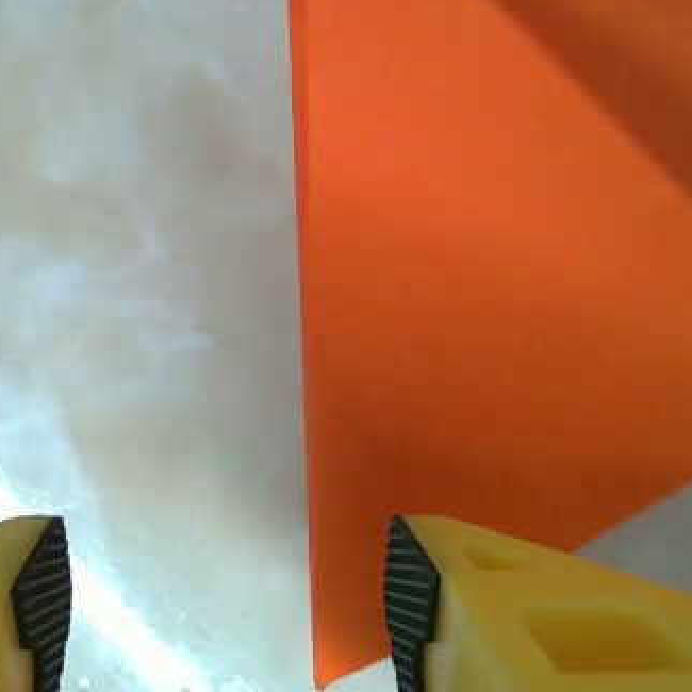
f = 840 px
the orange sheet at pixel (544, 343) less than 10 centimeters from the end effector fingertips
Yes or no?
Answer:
Yes
